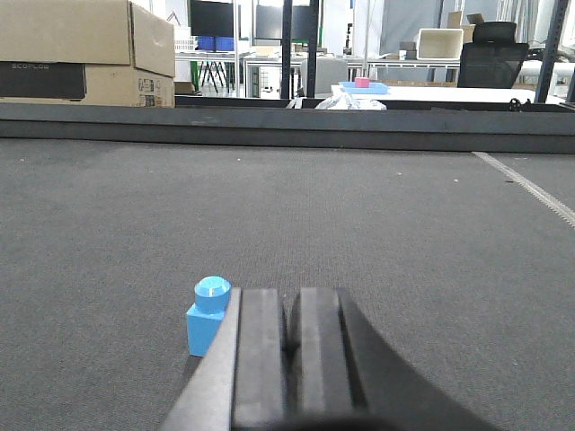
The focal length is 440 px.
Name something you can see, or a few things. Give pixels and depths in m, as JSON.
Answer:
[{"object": "dark grey woven conveyor belt", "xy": [405, 225], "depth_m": 0.570}, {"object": "bright-blue studded plastic block", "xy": [207, 315], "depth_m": 0.325}]

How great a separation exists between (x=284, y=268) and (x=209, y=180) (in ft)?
1.032

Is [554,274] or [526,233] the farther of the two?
[526,233]

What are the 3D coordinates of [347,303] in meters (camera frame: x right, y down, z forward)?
(0.014, 0.024, 0.104)

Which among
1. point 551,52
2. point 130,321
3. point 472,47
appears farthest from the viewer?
point 472,47

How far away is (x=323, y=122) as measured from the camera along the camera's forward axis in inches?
35.87

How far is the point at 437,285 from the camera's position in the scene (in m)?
0.437

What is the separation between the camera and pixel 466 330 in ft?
1.219

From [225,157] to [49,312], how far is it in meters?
0.511

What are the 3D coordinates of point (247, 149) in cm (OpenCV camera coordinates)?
(-8.1, -10.7, 91.8)

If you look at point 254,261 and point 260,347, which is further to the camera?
point 254,261

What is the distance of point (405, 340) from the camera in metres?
0.359

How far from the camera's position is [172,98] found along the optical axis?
1.175 m

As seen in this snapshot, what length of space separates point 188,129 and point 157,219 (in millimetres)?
405

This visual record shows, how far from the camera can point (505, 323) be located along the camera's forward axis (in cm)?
38.1

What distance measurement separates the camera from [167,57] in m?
1.095

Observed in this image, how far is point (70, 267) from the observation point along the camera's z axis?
1.519 feet

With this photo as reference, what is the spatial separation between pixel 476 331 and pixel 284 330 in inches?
12.90
